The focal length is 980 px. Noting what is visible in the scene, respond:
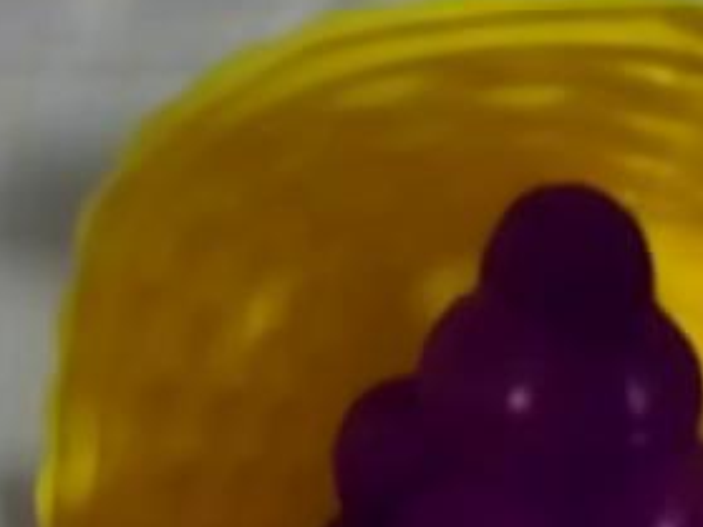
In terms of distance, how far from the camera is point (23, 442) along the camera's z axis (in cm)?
29.9

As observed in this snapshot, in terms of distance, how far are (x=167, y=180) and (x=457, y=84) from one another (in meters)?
0.059

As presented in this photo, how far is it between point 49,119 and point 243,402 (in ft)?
0.486

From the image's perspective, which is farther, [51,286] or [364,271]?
[51,286]

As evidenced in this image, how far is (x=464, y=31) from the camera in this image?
0.172 meters

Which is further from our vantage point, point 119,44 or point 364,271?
point 119,44

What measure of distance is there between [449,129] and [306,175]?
0.031m

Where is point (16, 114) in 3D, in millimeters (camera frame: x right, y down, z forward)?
(-116, -51, 318)

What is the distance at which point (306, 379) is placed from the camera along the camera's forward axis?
0.752 ft

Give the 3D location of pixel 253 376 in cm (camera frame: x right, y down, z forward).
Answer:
(-2.2, 2.5, 21.8)

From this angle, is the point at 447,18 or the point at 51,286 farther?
the point at 51,286

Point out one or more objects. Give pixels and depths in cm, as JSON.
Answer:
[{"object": "yellow basket", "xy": [240, 303], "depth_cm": 21.1}]

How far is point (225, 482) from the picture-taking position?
0.213 metres

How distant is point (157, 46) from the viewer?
30.7 cm

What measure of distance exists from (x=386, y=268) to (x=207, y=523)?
72mm

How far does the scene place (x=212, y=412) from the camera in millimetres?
209

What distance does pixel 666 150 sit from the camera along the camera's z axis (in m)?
0.205

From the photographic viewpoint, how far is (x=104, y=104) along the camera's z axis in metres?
0.309
